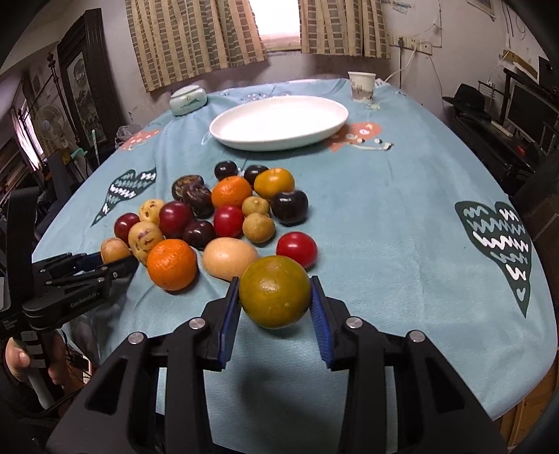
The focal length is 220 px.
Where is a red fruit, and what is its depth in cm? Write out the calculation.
Pixel: (297, 246)
Edges: (279, 238), (316, 256)
Size in pixels = √((316 − 279)² + (256 − 238)²) = 41 px
True size ≈ 3.2 cm
Distance = focal length × true size ÷ size in pixels = 220 × 3.2 ÷ 41 = 17.2 cm
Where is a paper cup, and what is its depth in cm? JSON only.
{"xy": [362, 81], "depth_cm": 40.2}
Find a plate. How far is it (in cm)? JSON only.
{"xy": [278, 123], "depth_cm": 38.6}
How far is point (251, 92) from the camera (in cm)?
61.9
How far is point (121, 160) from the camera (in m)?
0.439
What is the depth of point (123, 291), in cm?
17.3
